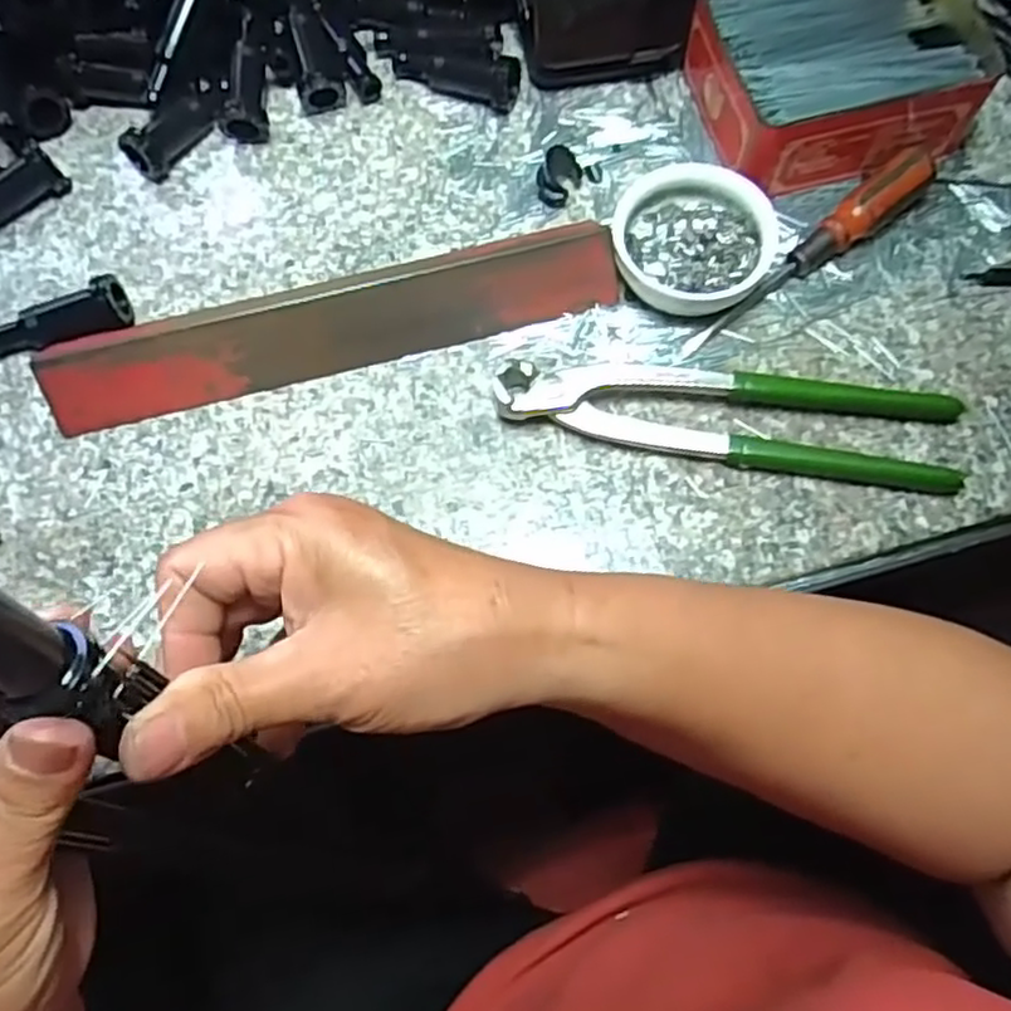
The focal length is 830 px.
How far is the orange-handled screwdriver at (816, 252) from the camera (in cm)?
38.0
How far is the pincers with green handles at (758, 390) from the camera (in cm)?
36.4
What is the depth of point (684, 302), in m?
0.369
